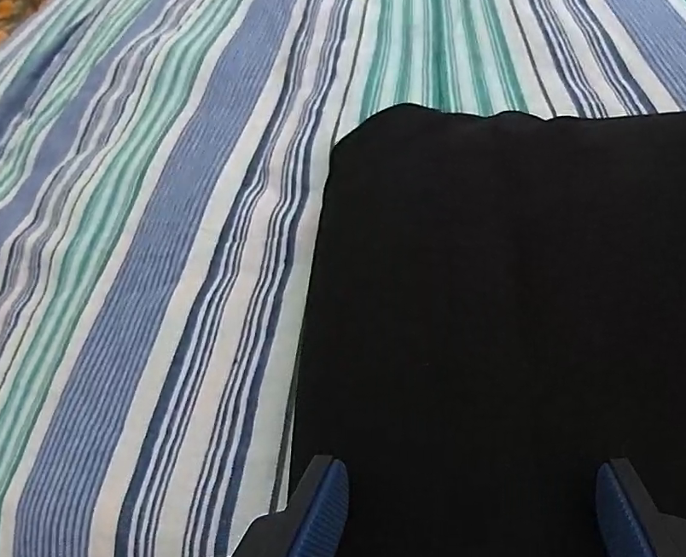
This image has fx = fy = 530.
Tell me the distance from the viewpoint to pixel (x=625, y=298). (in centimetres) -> 13.7
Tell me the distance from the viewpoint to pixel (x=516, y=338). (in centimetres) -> 14.2
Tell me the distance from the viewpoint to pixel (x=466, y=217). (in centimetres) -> 17.7
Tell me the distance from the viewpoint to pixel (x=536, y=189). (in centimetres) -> 17.5
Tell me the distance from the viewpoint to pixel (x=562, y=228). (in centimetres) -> 16.0
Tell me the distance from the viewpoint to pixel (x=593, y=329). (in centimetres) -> 13.5
